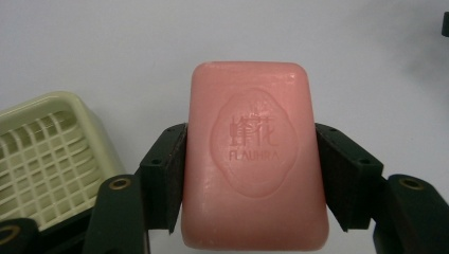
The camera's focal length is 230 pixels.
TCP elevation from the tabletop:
7.2 centimetres
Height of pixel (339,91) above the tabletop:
0.0 centimetres
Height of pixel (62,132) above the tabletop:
1.6 centimetres
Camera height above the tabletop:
17.3 centimetres
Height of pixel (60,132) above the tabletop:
1.6 centimetres
